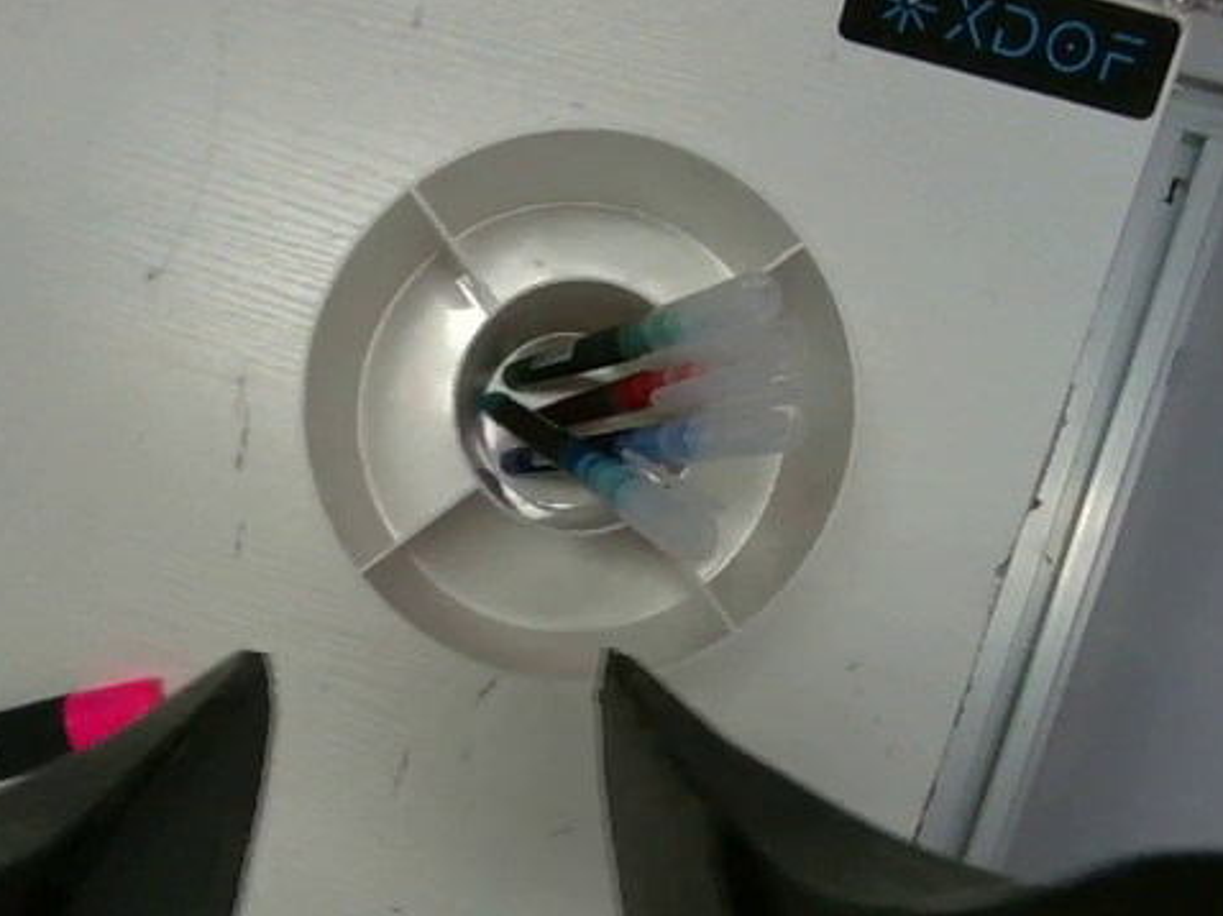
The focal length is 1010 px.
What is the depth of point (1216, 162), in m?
0.355
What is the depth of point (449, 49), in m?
0.349
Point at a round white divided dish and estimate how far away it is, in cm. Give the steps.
Position in the image: (541, 236)
Opposite edges: (305, 404), (853, 404)
Apparent size = 853 − 305 = 548 px
Physical size ≈ 14.8 cm
Distance from the camera = focal length × physical size ÷ apparent size = 1010 × 14.8 ÷ 548 = 27.3 cm
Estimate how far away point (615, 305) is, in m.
0.247
